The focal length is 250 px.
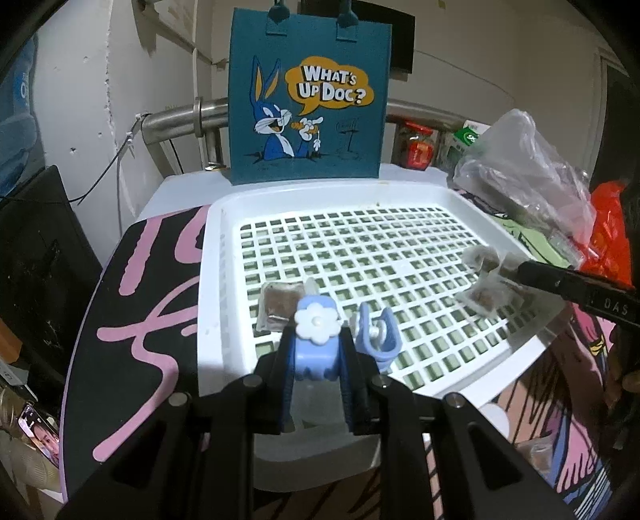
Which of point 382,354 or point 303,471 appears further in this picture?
point 382,354

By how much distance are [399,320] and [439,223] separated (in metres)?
0.170

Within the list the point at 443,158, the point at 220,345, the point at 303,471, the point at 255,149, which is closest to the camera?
the point at 303,471

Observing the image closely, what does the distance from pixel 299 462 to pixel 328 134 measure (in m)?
0.411

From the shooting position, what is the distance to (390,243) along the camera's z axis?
231mm

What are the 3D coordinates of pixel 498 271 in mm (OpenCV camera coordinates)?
(155, 1, 169)

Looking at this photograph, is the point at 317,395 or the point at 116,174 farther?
the point at 116,174

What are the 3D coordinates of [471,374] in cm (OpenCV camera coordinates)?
(10.1, 6.8, 12.7)

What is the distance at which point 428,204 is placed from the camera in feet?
1.010

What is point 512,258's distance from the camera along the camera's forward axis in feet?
0.552

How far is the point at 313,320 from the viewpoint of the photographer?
0.368 feet

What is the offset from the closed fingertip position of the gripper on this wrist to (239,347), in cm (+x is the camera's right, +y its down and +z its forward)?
(-4.7, 1.2, 0.8)

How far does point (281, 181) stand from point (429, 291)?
0.289 metres

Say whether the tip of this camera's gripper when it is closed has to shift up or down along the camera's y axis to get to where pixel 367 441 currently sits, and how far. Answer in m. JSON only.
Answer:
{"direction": "down", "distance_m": 0.036}

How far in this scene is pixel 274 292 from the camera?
0.151 meters

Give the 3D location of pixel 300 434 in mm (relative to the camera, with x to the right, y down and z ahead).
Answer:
(-8, 82, 103)

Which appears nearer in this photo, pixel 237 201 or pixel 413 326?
pixel 413 326

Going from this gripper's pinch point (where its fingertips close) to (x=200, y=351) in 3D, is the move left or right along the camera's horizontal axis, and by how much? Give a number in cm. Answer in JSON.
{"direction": "left", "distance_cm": 5.9}

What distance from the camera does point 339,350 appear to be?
4.08 inches

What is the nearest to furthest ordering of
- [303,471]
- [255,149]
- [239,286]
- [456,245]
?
[303,471] → [239,286] → [456,245] → [255,149]

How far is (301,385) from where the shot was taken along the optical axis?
0.125 m

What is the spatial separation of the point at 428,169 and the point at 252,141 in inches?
15.76

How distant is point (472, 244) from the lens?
0.794 feet

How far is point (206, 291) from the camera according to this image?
141 mm

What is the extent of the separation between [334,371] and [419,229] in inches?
8.12

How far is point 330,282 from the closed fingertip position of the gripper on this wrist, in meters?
0.063

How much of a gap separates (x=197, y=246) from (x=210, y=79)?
1364 mm
